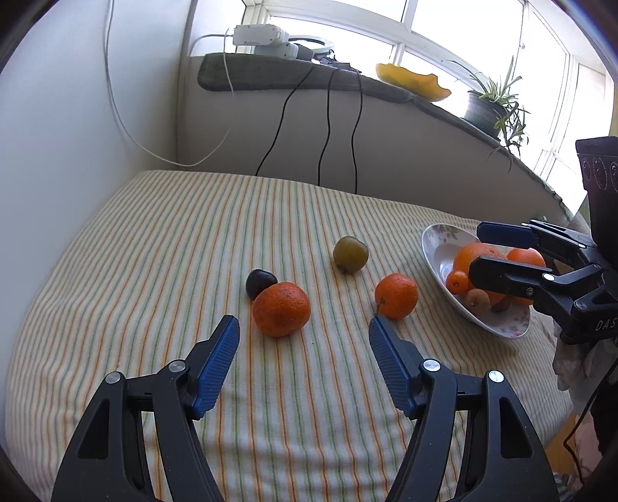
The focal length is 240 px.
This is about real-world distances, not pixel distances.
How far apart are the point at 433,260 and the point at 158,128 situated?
47.5cm

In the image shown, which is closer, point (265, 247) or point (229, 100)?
point (265, 247)

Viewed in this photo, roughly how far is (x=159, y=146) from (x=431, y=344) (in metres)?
0.499

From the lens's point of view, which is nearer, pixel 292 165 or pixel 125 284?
pixel 125 284

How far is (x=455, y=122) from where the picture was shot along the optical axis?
400 mm

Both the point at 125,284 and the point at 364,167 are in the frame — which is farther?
the point at 364,167

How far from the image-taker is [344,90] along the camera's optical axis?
1.180ft

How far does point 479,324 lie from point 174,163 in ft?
1.789

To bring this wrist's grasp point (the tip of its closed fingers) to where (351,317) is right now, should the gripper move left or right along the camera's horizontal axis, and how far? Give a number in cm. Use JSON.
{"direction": "right", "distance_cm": 3.8}

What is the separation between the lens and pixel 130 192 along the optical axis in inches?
9.65

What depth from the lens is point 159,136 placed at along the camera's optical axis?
33.3 centimetres

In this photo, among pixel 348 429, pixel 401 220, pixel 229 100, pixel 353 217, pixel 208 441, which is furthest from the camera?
pixel 229 100

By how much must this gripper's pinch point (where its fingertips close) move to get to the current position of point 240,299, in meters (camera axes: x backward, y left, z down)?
(-0.043, 0.048, -0.002)

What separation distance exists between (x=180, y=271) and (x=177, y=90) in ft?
1.330

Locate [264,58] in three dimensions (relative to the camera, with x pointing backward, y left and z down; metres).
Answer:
(-0.321, 0.074, -0.365)

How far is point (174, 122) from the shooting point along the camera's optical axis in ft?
1.220

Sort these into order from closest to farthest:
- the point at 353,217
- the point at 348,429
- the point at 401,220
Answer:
1. the point at 348,429
2. the point at 353,217
3. the point at 401,220

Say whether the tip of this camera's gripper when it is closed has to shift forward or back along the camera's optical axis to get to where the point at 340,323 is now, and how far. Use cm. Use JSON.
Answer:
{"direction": "forward", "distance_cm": 4.7}

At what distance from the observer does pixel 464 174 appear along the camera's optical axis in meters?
0.487

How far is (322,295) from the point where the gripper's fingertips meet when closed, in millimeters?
65

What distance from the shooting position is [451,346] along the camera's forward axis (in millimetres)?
170

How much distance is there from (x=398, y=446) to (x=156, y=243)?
256mm

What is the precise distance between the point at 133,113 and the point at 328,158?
0.371m

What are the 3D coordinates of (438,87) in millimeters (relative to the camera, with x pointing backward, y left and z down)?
(-346, -286, -356)

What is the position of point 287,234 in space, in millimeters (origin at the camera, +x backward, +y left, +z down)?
(-243, 18, -22)

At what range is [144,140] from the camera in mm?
288

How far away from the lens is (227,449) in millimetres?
90
